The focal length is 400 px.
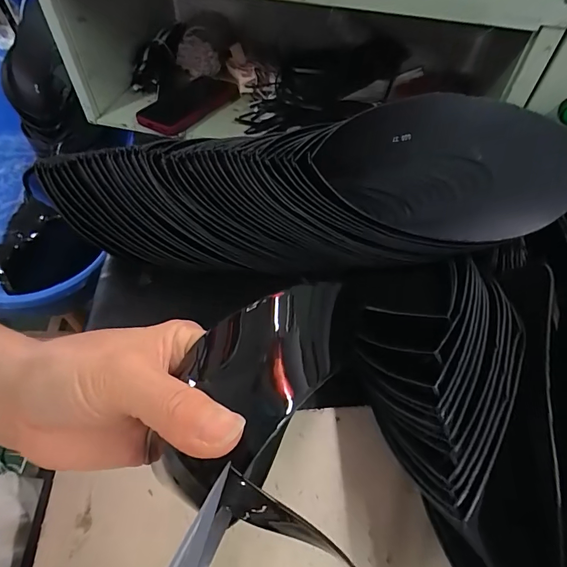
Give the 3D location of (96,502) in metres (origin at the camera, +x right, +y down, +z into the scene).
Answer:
(-0.138, 0.161, 0.293)

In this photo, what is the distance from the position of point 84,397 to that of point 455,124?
369 millimetres

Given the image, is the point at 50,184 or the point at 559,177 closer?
the point at 559,177

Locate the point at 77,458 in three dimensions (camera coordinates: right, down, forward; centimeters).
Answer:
(-9.5, 8.0, 18.2)

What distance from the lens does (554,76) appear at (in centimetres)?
40.7

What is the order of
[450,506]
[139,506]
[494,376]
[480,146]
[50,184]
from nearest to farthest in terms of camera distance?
[450,506], [494,376], [139,506], [480,146], [50,184]

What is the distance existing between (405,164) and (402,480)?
0.939ft

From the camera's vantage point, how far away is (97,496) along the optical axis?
0.965 feet

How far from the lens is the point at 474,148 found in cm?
37.2

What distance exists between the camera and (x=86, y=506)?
11.42 inches

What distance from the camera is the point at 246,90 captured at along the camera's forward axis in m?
0.636

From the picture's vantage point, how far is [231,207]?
14.47 inches

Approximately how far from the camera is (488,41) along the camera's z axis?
62.4cm

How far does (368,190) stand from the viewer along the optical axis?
428 mm

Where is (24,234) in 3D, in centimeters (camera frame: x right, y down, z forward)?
(-36.5, -6.9, 54.9)

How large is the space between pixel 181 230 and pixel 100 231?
0.094 metres

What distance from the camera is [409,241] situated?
0.342 meters

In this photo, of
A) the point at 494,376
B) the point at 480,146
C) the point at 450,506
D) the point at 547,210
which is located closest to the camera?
the point at 450,506

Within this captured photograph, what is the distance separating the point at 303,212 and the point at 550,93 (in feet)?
0.987

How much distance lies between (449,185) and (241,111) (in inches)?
14.79

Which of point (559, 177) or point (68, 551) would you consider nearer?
point (68, 551)

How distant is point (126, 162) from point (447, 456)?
0.370m

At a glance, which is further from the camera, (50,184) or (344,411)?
(50,184)
